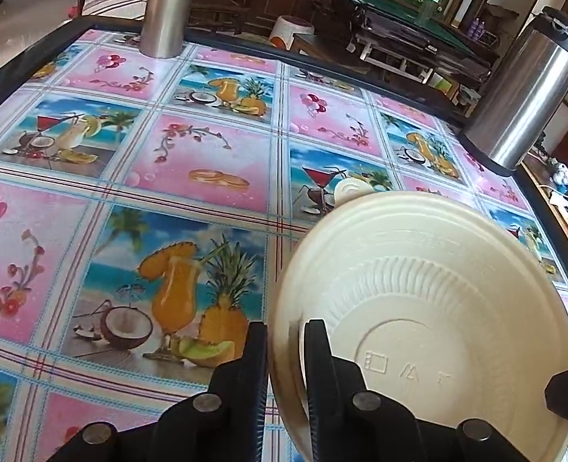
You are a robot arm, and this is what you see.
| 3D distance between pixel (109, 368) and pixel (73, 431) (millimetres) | 45 |
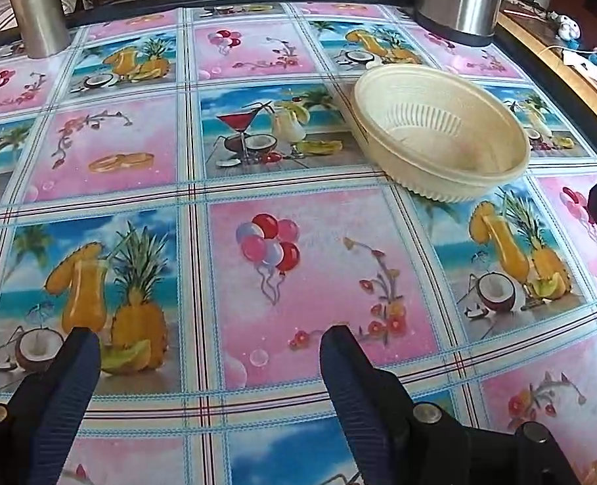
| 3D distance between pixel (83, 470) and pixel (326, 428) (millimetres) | 125 |
